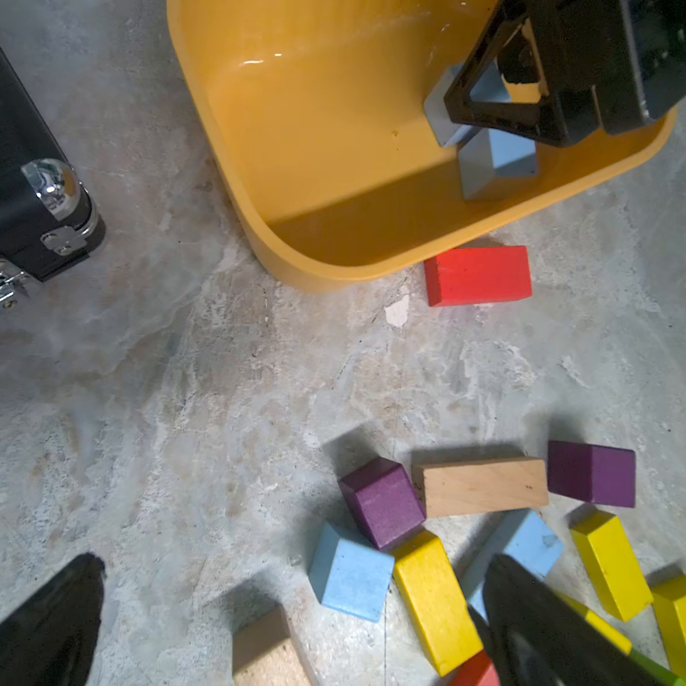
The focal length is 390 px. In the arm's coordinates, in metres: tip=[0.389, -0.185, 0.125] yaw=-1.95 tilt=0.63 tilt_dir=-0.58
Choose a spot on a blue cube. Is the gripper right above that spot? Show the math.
Blue cube: pixel (349, 574)
Where the gripper would land: (261, 481)
Offset right in the picture ~ 0.040 m
Offset up in the picture ~ -0.037 m
Picture right, in the arm's axes = (cos(yaw), sin(yaw)) = (cos(-1.95), sin(-1.95)) = (-0.370, -0.929)
Picture up, in the arm's axes = (-sin(yaw), cos(yaw)) = (0.929, -0.370)
Move = offset right * picture right + offset up * picture up = 0.040 * (-0.370, -0.929) + (-0.037) * (0.929, -0.370) = (-0.049, -0.023) m
Goal = tip + move = (0.389, -0.185) + (-0.049, -0.023) = (0.340, -0.208) m
Distance to move = sqrt((-0.049)**2 + (-0.023)**2) = 0.054 m
Lined up (within 0.02 m)? 0.054 >= 0.02, so no
